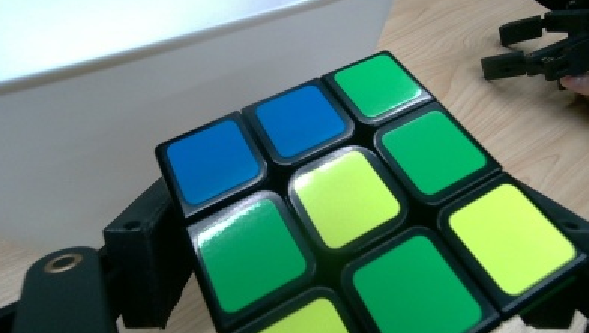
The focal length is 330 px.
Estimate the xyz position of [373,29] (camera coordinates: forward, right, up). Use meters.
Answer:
(0.182, 0.045, 0.078)

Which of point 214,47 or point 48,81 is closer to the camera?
point 48,81

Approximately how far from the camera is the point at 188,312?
203 mm

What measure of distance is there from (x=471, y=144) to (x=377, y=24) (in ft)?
0.473

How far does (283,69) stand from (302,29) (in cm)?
2.3

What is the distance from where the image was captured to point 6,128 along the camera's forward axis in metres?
0.110

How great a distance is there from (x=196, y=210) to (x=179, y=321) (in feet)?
0.578

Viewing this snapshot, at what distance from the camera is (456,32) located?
1.289 ft

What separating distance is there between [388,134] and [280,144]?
0.021 meters

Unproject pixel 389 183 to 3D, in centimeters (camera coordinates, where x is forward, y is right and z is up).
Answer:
(5.8, 1.7, -0.3)

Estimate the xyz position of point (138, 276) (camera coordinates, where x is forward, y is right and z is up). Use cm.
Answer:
(6.7, -3.2, -2.3)

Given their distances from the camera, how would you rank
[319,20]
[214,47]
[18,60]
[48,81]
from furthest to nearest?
[18,60] > [319,20] > [214,47] > [48,81]

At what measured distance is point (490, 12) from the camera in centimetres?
42.5

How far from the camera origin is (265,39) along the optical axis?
0.139 metres

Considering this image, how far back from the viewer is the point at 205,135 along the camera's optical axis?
64 millimetres

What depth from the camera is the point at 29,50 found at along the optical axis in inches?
9.67

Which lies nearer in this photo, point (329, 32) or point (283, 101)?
point (283, 101)

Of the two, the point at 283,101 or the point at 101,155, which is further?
the point at 101,155

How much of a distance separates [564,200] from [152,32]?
0.386 metres

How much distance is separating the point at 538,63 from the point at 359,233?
1.119ft

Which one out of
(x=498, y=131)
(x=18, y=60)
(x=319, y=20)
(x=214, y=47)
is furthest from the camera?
(x=498, y=131)

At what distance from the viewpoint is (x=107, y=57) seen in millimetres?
108

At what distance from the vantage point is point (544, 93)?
13.68 inches
